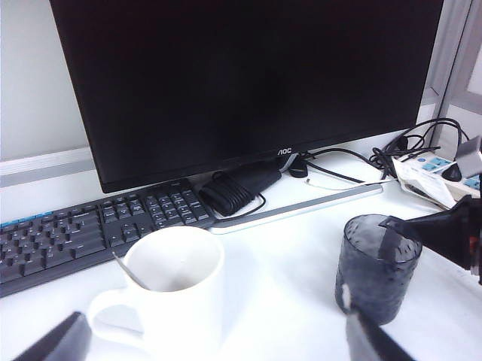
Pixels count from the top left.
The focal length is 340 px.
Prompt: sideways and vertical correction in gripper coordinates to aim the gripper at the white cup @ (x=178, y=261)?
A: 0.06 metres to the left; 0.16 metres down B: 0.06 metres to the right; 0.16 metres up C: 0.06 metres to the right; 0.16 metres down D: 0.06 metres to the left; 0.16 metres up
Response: A

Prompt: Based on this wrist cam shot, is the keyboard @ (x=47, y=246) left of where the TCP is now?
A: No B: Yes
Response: B

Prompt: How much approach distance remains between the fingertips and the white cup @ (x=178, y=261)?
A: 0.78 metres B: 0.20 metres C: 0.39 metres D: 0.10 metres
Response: B

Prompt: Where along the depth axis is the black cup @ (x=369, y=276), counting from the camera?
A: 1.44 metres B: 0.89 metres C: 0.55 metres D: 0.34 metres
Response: D

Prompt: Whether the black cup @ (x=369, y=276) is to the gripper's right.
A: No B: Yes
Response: B

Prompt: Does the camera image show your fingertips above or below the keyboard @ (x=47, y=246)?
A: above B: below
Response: B

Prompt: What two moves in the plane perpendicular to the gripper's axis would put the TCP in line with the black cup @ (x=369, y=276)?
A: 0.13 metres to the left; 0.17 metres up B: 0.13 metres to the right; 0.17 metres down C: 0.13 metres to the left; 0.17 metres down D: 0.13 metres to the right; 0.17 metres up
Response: B

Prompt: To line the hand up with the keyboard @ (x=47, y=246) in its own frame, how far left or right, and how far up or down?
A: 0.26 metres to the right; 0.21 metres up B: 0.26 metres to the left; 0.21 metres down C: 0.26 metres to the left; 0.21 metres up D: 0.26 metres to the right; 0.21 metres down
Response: B

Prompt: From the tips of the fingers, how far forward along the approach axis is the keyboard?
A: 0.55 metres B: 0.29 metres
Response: B

